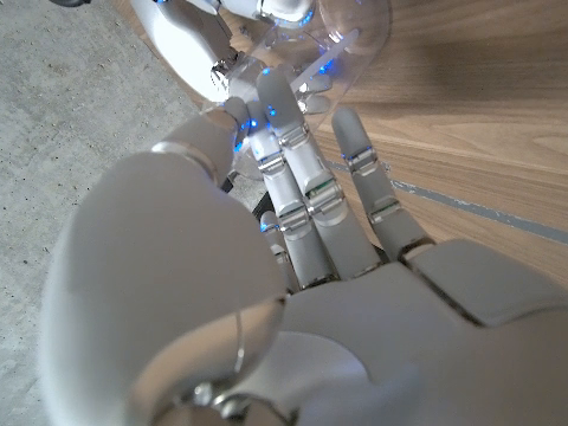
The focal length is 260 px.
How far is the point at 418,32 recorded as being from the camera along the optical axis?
0.612ft

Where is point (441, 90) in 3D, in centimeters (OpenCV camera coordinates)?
(12.1, -8.6, 20.6)

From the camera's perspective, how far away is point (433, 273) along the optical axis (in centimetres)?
6.9

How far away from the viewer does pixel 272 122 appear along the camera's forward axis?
11.7cm

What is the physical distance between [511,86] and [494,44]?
0.029m

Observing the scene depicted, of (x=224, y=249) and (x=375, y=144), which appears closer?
(x=224, y=249)

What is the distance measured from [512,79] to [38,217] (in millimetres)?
852

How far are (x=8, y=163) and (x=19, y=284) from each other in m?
0.273

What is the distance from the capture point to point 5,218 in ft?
1.908

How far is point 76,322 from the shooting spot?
0.042 m

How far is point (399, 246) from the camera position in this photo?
0.099m

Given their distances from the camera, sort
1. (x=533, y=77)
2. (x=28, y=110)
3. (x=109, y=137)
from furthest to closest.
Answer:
(x=109, y=137) > (x=28, y=110) > (x=533, y=77)

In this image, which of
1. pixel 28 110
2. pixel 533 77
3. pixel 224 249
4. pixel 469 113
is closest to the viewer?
pixel 224 249

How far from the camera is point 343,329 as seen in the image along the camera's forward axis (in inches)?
2.39

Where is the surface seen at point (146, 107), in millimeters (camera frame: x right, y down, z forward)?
(-351, -247, 673)

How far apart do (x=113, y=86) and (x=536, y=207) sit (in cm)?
78.2

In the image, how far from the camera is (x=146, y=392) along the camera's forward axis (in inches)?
1.60

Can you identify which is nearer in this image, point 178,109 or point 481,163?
point 481,163

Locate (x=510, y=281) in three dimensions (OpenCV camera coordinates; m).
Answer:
(0.053, 0.015, 0.062)

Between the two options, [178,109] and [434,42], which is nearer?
[434,42]

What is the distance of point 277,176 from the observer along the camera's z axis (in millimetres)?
123

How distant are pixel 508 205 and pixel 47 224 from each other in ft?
2.843

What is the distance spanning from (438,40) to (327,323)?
0.200 meters
